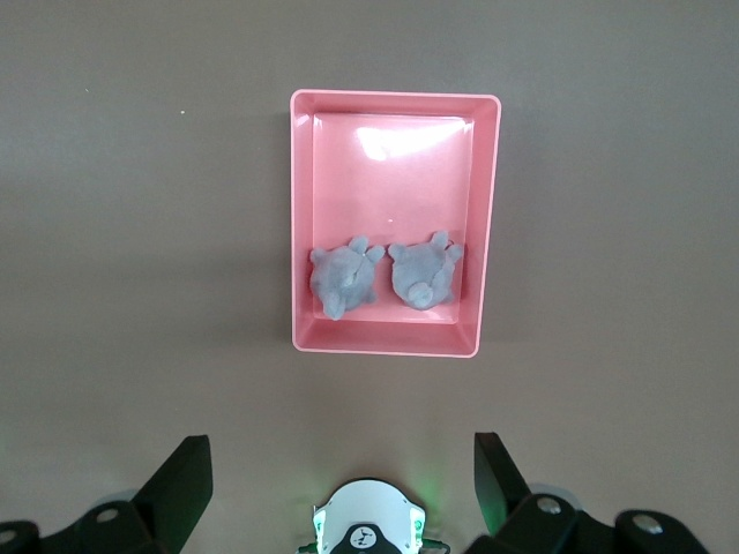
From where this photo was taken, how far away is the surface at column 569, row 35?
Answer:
570 millimeters
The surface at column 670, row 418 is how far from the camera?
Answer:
699 millimeters
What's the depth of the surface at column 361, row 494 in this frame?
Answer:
722 millimeters
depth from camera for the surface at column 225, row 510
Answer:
775 millimeters
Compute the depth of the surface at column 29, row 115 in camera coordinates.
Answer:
620 millimeters
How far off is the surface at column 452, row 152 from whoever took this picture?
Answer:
614 millimeters
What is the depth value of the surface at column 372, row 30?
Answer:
578 millimeters
